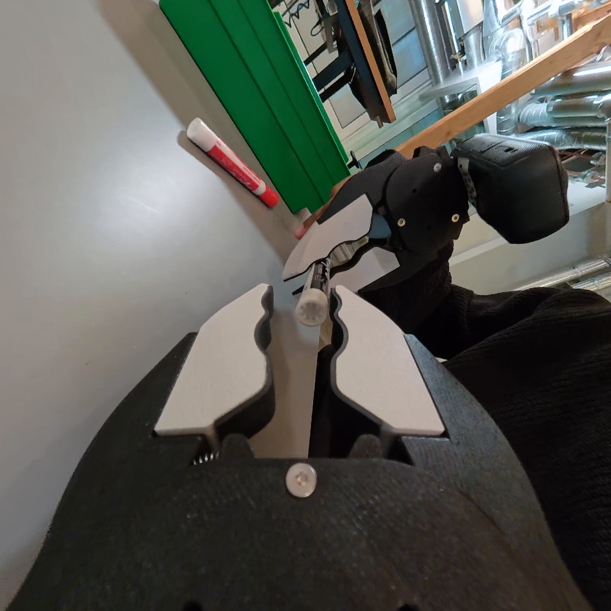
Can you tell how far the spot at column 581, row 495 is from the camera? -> About 18.4 centimetres
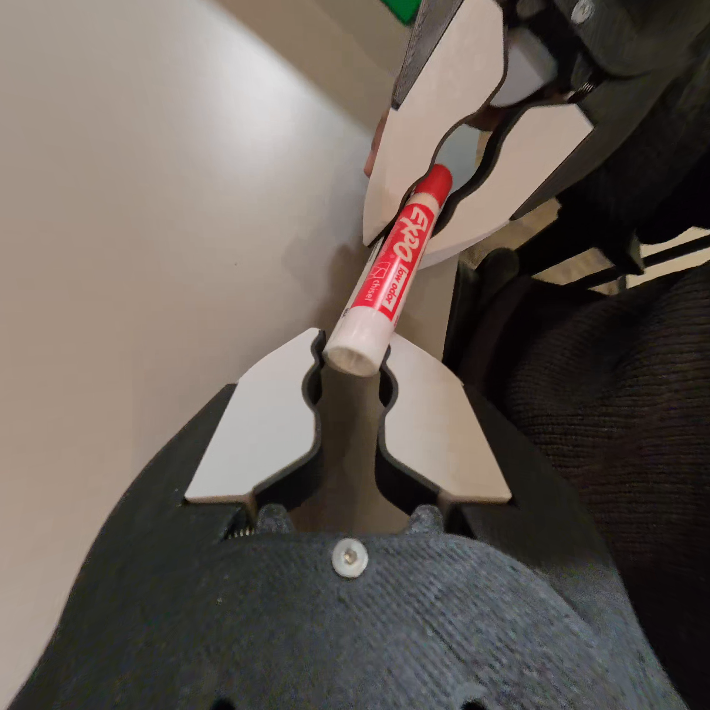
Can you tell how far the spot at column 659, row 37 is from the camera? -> About 10.1 centimetres
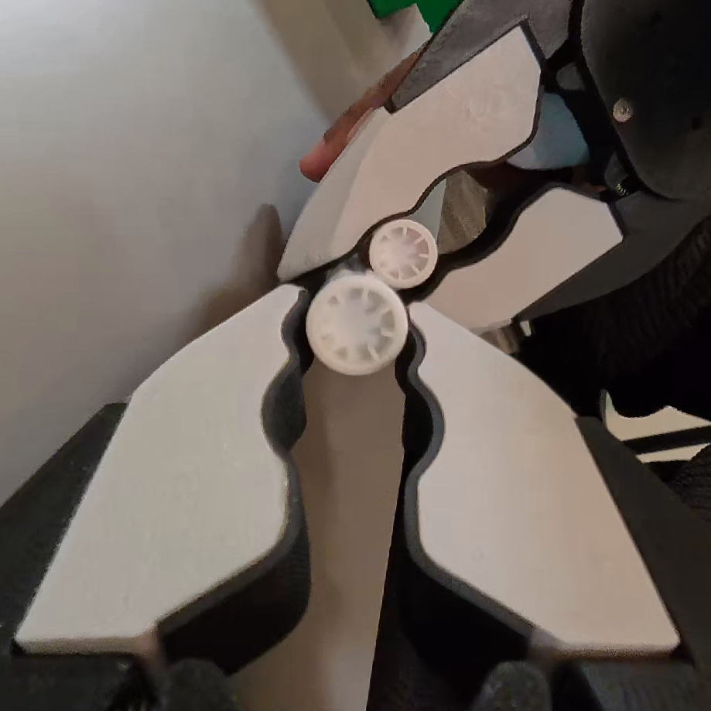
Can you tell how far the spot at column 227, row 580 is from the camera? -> About 6.9 centimetres
